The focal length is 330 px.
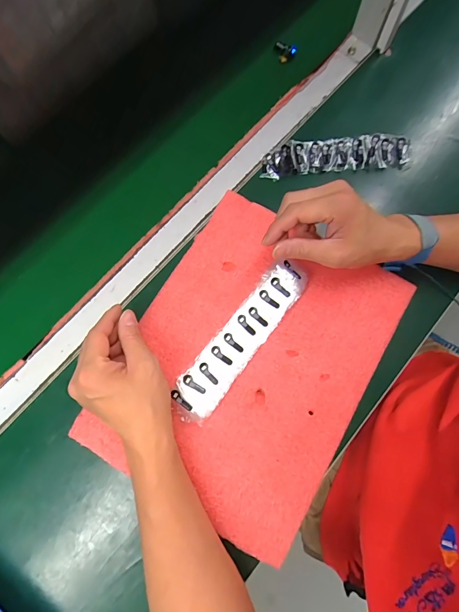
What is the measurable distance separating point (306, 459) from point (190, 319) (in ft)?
0.659

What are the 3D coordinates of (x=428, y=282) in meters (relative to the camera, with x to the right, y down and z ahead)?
(0.242, -0.028, 0.406)

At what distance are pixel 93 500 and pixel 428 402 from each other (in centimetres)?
39.1

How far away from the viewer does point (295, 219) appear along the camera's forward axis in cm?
33.0

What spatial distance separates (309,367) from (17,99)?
0.525 m

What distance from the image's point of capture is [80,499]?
364 mm

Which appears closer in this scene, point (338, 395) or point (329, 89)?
point (338, 395)

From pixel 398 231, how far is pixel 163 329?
280 mm

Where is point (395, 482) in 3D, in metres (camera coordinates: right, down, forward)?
(0.171, 0.182, 0.345)

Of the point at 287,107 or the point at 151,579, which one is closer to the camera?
the point at 151,579

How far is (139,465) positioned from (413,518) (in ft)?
0.832

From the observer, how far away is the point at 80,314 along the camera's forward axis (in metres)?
0.413

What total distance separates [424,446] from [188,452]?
0.823 feet

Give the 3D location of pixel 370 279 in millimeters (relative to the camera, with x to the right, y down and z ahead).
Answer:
(172, -33, 408)

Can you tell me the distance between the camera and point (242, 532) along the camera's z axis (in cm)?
34.3

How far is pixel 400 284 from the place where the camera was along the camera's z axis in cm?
40.5

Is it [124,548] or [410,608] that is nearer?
[410,608]

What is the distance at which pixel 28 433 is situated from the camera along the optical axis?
383 millimetres

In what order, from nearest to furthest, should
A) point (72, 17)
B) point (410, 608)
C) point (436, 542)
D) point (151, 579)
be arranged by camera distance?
1. point (410, 608)
2. point (436, 542)
3. point (151, 579)
4. point (72, 17)

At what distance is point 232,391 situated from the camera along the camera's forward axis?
14.85 inches

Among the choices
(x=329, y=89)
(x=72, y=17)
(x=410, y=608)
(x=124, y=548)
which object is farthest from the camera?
(x=329, y=89)

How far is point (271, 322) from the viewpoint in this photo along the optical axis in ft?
1.244

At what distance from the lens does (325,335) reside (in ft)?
1.282
